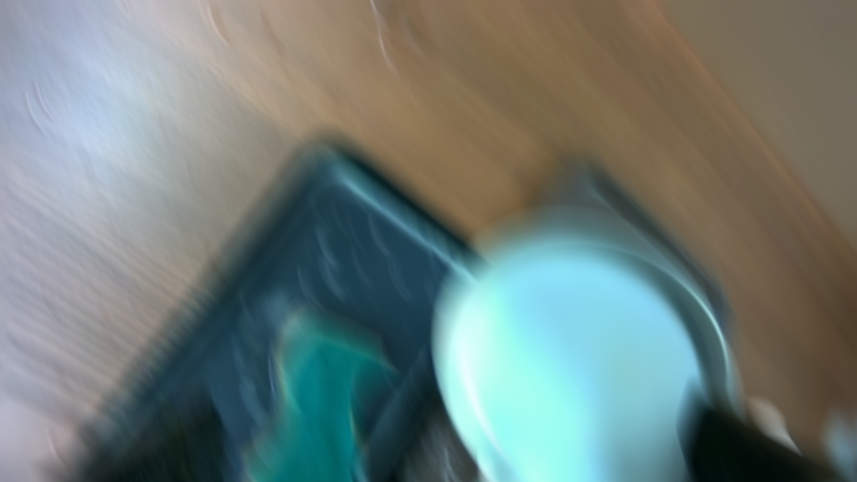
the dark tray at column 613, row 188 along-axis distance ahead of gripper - 0.378 metres
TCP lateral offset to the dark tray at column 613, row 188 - right by 0.158 metres
